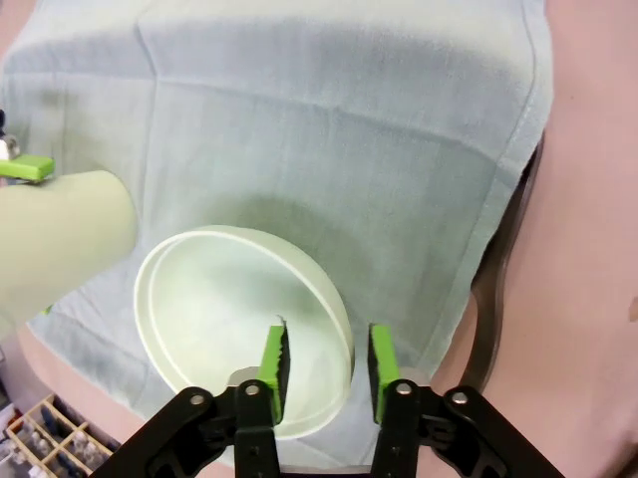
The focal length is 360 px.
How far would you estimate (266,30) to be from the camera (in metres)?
0.142

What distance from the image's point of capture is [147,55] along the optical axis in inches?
6.50

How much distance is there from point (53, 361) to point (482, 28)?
52.9 cm

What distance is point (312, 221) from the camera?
179 millimetres

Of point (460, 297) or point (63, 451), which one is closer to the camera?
point (460, 297)

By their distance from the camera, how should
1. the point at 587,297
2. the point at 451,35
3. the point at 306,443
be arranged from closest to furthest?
the point at 451,35 < the point at 587,297 < the point at 306,443

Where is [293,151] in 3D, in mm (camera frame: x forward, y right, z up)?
(170, -13, 46)

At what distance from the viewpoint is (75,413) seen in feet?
7.778

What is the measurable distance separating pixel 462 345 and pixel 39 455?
3371 mm

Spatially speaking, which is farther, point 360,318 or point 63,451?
point 63,451

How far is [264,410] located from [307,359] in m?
0.082

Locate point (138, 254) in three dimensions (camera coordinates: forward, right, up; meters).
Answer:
(0.226, -0.124, -0.005)

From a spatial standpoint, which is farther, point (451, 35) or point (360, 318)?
point (360, 318)

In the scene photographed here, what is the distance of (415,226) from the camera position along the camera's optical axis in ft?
0.528

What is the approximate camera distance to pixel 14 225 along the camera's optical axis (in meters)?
0.129

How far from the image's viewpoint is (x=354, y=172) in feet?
0.536

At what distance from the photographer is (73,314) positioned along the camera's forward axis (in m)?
0.281

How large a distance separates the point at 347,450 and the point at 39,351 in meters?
0.422

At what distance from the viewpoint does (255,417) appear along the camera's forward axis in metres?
0.089

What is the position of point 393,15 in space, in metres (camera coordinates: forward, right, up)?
(0.128, 0.030, 0.097)

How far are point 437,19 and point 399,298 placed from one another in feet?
0.429

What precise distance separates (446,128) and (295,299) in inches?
4.04

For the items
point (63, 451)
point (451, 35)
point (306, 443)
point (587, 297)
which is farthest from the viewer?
point (63, 451)
